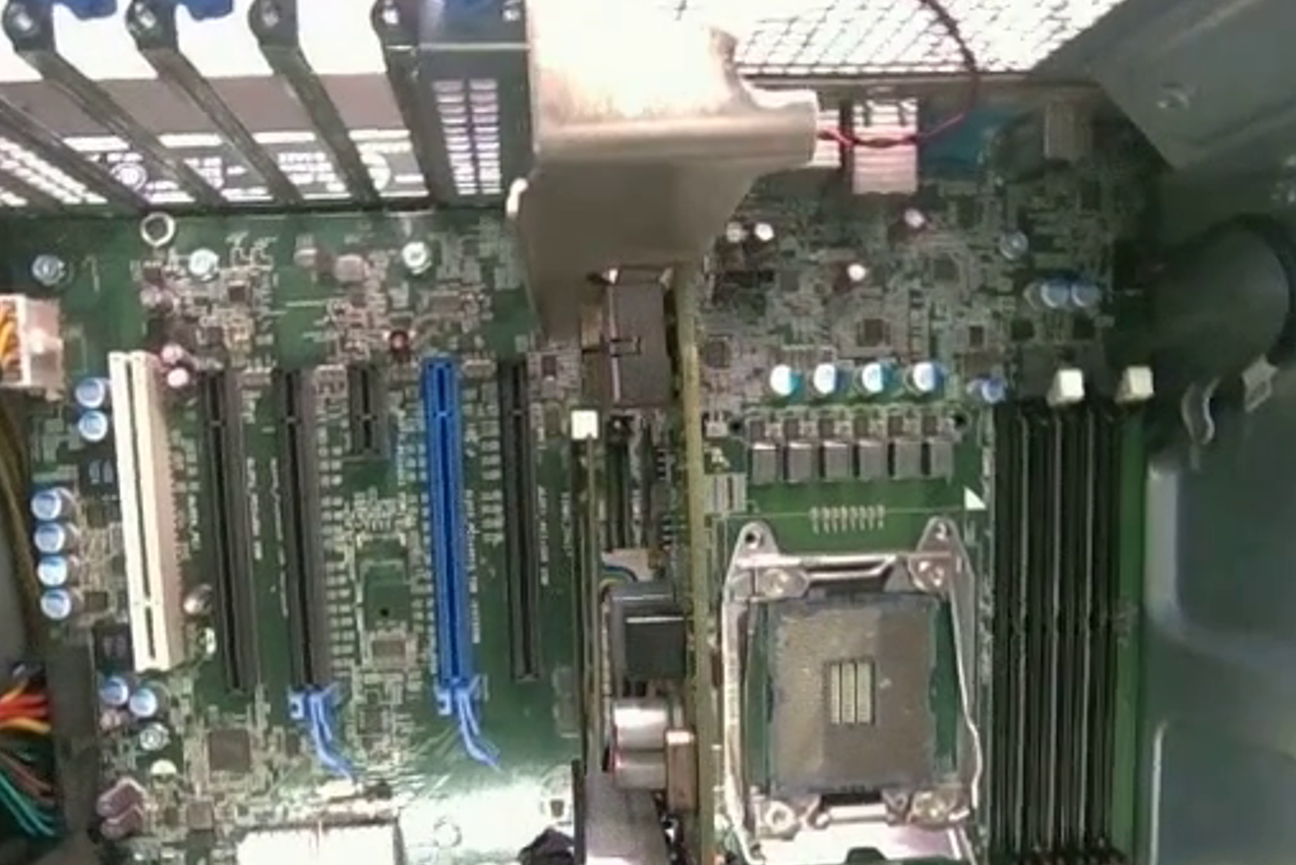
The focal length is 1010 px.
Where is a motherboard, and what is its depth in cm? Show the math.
Location: (317, 516)
Opposite edges: (44, 606), (1133, 583)
Span in pixels = √((1133 − 44)² + (606 − 583)²) = 1089 px
True span ≈ 31.4 cm
Depth = focal length × true span ÷ span in pixels = 1010 × 31.4 ÷ 1089 = 29.1 cm
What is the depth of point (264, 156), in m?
0.232
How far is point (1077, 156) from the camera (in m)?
0.262
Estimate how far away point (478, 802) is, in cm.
29.4
